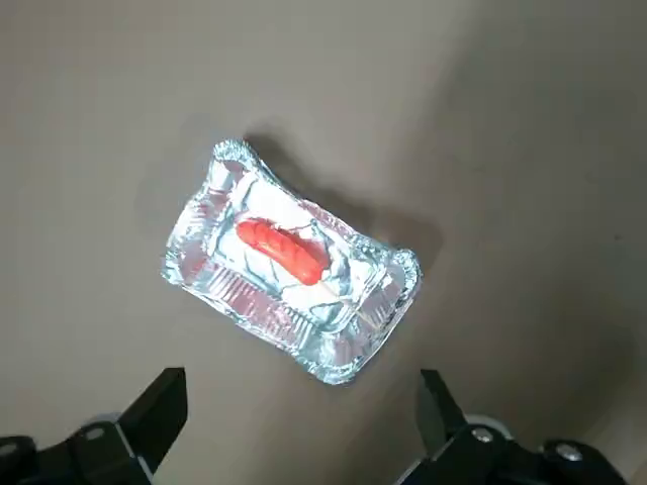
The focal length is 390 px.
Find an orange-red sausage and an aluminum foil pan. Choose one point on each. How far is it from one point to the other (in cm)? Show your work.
Orange-red sausage: at (259, 234), depth: about 39.3 cm
Aluminum foil pan: at (331, 323), depth: about 40.8 cm
Difference across the image: about 11.7 cm
Depth difference = 40.8 - 39.3 = 1.5 cm
Straight-line distance = sqrt(difference across the image^2 + depth difference^2) = sqrt(11.7^2 + 1.5^2) = 11.8 cm
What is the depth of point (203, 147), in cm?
39.9
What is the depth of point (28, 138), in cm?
41.8
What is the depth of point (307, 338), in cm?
40.4
